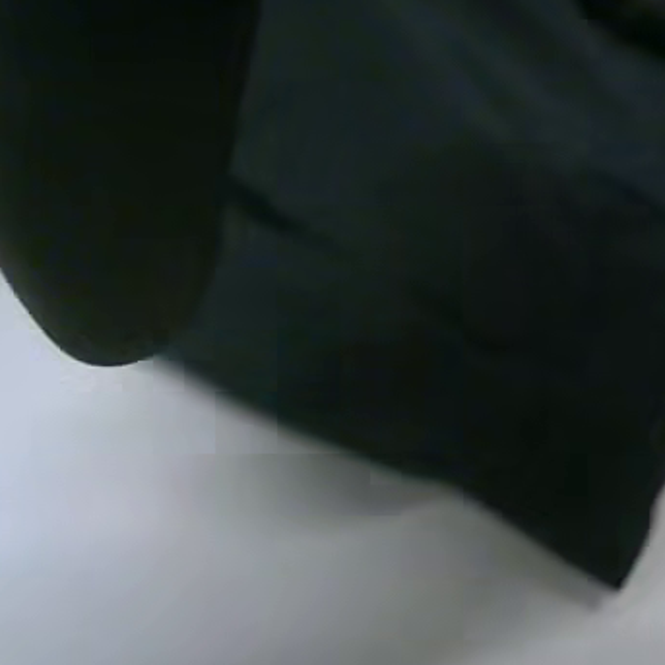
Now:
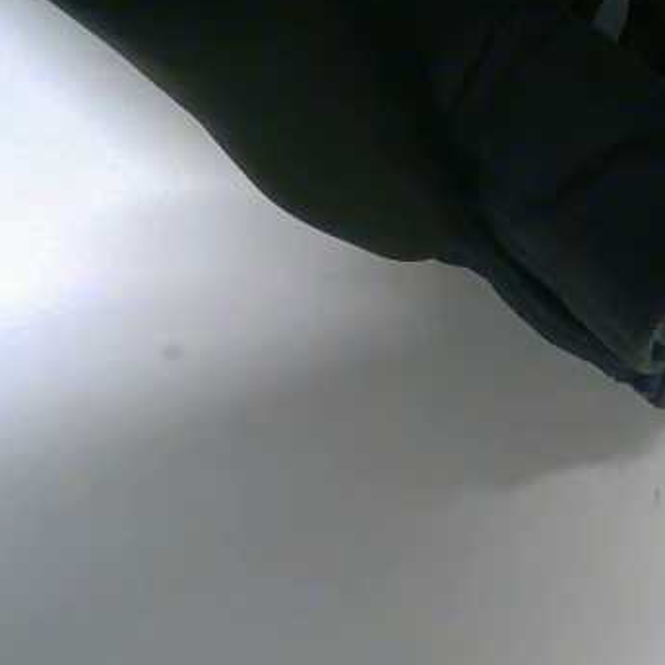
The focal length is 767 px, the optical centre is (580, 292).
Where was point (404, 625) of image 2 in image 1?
out of view
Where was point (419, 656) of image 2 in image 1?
out of view
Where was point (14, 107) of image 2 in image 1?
out of view
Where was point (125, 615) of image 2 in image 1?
out of view
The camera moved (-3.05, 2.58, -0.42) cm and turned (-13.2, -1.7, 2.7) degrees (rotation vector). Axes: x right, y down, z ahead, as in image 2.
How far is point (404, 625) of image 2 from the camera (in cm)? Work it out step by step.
Same point in image 1: out of view, so can't triangulate
Depth by eye ≈ 14.1 cm
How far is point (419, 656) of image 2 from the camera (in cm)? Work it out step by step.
Same point in image 1: out of view, so can't triangulate
Depth by eye ≈ 14.0 cm
